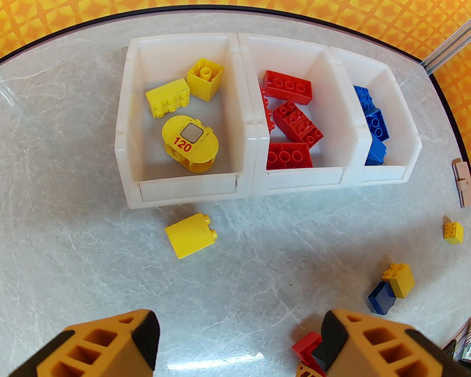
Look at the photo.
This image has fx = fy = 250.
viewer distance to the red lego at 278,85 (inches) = 11.3
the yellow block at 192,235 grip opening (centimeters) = 3.8
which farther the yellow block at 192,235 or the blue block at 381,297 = blue block
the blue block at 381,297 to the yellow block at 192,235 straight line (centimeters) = 25.7
